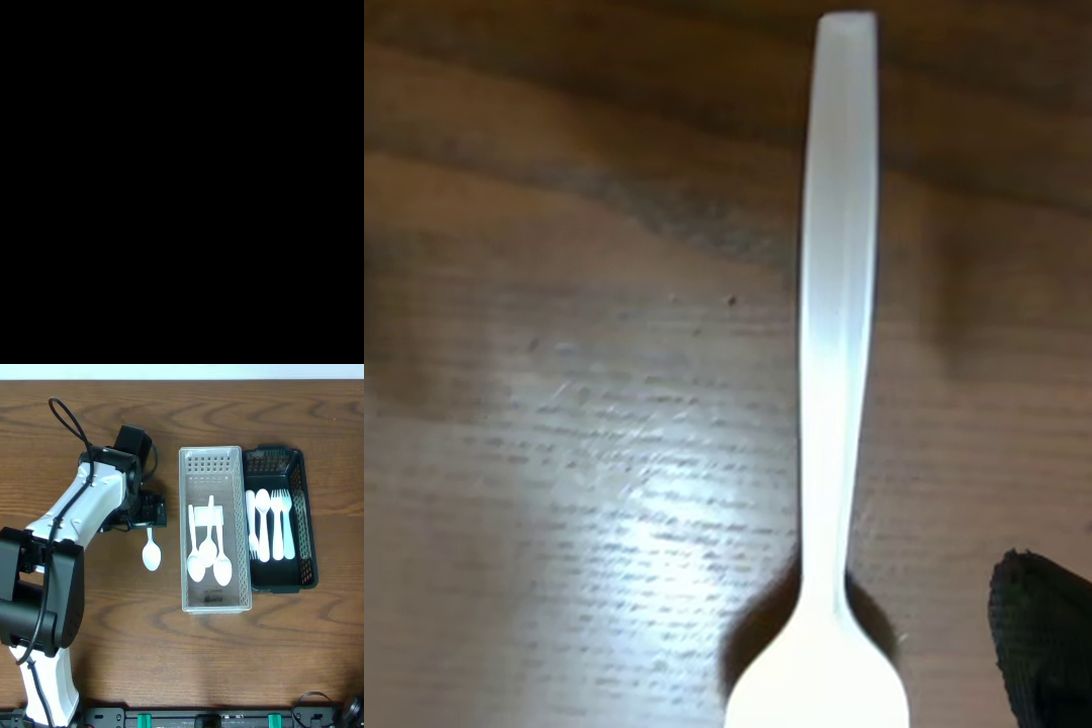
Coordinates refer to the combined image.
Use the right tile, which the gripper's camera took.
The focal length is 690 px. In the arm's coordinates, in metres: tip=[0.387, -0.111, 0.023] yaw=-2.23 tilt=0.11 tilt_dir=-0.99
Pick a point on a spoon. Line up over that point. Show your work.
Spoon: pixel (835, 367)
Spot straight below the gripper: (646, 467)
Offset right in the image: about 0.032 m
Offset up in the image: about 0.020 m
Image right, in the arm's axes = (cos(yaw), sin(yaw)) = (cos(-2.23), sin(-2.23)) = (-0.612, -0.790)
Image up, in the arm's axes = (-sin(yaw), cos(yaw)) = (0.790, -0.612)
Move = offset right * image right + offset up * image up = 0.032 * (-0.612, -0.790) + 0.020 * (0.790, -0.612) = (-0.004, -0.038) m
Goal = tip + move = (0.387, -0.111) + (-0.004, -0.038) = (0.383, -0.149) m
Length of the move = sqrt((-0.004)^2 + (-0.038)^2) = 0.038 m
Lined up before the move (within 0.02 m)? 0.038 >= 0.02, so no
